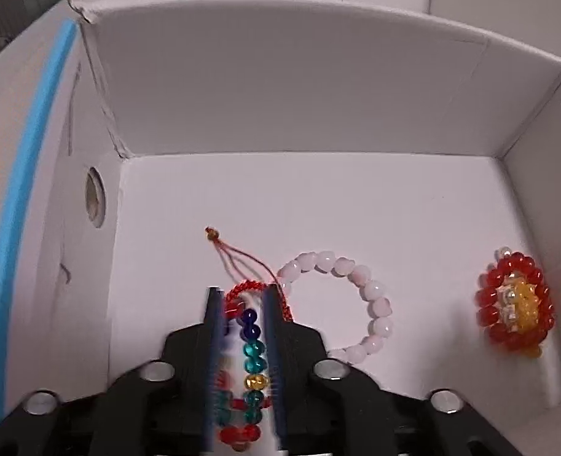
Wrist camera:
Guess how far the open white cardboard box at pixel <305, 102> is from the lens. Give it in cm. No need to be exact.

23 centimeters

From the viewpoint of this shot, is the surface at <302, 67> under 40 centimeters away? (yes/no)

Yes

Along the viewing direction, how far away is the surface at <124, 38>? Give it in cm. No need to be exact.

16 centimeters

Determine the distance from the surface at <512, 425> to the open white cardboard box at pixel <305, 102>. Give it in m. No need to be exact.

0.27 meters

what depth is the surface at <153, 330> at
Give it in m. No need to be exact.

0.20 meters

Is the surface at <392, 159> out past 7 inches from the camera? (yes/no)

Yes

